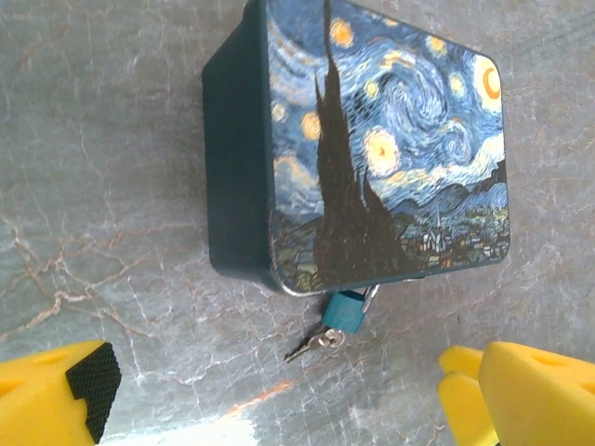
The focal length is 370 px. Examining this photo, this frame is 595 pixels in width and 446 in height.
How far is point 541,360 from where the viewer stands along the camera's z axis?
8.0 centimetres

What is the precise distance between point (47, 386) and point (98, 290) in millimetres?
110

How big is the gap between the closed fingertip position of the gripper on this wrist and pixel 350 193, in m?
0.084

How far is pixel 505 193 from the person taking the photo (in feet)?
0.751

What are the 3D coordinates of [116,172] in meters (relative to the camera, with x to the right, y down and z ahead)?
(-0.086, -0.025, 0.177)

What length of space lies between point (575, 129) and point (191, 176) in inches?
20.79

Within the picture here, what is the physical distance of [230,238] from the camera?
0.560 ft

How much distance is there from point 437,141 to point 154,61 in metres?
0.154

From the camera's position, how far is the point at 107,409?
0.091 metres

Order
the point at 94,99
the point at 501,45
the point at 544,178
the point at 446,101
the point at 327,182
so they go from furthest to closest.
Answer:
the point at 544,178, the point at 501,45, the point at 446,101, the point at 94,99, the point at 327,182

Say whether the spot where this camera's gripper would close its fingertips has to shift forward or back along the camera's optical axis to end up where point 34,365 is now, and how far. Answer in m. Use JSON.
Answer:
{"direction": "back", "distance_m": 0.018}

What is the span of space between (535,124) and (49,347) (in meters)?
0.496

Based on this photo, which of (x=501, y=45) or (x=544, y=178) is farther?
(x=544, y=178)

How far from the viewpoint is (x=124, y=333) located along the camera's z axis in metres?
0.175

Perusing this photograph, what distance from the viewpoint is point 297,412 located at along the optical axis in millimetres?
225

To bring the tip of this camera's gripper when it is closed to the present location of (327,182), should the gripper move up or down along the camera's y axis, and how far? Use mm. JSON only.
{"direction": "up", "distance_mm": 52}

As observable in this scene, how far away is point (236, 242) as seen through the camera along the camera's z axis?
164 millimetres

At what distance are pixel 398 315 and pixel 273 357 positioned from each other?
11.0cm

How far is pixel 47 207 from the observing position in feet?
0.527

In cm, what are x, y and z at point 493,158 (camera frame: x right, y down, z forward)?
(12.3, -4.0, 22.3)

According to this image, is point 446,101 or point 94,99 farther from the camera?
point 446,101

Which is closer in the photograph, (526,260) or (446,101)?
(446,101)

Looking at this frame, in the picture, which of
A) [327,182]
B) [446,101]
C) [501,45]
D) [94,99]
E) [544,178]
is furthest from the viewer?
[544,178]

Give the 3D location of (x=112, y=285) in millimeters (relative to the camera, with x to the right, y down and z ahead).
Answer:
(-86, 29, 173)

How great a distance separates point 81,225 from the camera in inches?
6.59

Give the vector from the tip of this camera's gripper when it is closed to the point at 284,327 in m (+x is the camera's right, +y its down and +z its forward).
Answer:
(-0.007, 0.029, 0.130)

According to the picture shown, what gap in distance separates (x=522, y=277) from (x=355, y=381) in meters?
0.247
